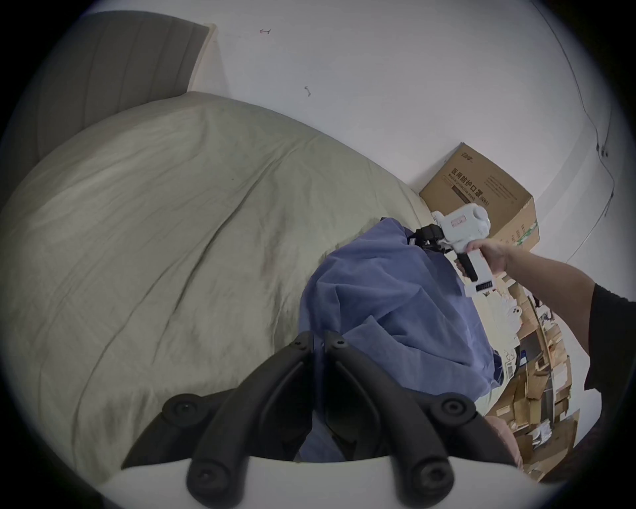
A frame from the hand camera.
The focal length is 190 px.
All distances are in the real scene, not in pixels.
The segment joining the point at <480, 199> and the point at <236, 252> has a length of 1094 mm.
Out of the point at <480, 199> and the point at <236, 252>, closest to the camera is the point at <236, 252>.
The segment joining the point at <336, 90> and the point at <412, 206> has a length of 668 mm.
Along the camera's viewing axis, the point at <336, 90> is 678 mm out.
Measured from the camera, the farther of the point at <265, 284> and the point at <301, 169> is the point at <301, 169>.
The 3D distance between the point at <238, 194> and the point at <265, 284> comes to 145 mm.
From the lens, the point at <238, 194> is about 244 mm away.
